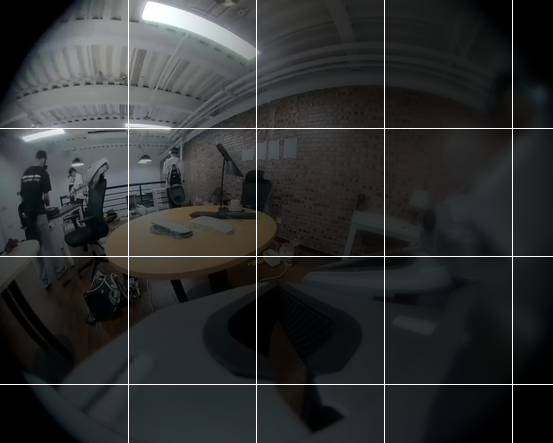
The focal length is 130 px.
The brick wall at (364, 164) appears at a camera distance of 1.3 m.
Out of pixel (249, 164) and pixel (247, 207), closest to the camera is pixel (247, 207).
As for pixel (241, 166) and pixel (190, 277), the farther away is pixel (241, 166).
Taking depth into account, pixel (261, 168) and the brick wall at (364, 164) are 1.6 m apart.
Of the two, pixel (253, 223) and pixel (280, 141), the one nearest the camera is pixel (253, 223).
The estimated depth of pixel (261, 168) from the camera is 2.2 m.
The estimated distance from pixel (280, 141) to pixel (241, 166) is 1.0 m.
